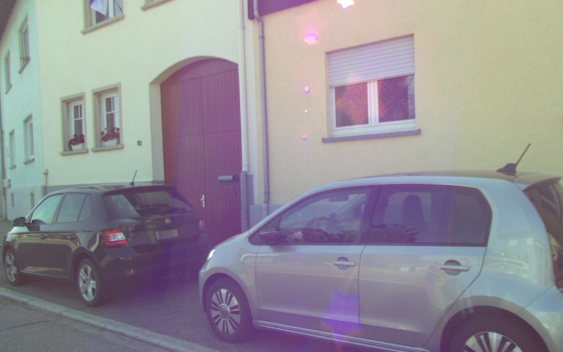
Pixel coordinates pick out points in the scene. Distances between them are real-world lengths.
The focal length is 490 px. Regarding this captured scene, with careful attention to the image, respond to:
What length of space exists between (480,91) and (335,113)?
227 centimetres

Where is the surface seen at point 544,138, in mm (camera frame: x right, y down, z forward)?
(3169, -439, 5857)

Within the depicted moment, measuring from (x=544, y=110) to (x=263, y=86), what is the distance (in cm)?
432

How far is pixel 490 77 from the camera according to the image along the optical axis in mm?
6226

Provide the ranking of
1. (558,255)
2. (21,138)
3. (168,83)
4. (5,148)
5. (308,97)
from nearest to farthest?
(558,255) < (308,97) < (168,83) < (21,138) < (5,148)

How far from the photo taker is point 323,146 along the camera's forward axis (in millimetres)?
7726

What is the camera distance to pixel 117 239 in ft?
19.5

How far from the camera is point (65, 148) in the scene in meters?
12.7

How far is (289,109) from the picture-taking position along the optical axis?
8150 mm

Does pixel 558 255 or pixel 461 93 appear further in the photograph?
pixel 461 93

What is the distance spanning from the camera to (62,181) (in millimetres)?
12767

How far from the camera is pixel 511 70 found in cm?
606

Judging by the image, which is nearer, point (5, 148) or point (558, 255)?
point (558, 255)

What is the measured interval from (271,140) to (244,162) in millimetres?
1040

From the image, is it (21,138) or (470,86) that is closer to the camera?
(470,86)

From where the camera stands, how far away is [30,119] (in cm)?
1555

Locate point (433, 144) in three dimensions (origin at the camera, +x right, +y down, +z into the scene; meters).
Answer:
(2.07, -0.42, 6.69)

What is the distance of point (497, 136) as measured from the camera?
617cm

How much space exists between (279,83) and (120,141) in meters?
4.66

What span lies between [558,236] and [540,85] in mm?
3620

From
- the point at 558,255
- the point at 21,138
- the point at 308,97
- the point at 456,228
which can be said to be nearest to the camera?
the point at 558,255

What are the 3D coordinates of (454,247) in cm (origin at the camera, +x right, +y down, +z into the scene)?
(113, 45, 319)

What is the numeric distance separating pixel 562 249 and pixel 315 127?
5.21 meters
